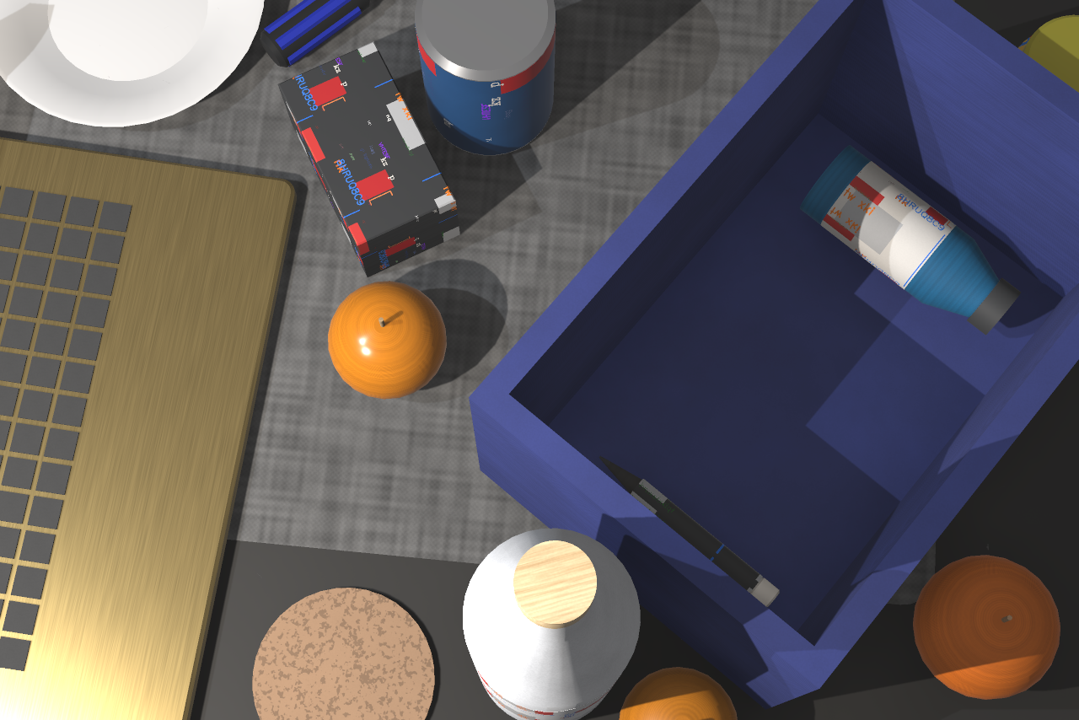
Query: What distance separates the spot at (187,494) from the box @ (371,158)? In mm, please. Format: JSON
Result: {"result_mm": 207}
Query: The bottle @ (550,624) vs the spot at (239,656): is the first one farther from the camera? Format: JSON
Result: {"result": false}
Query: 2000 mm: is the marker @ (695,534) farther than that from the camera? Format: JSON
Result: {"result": false}
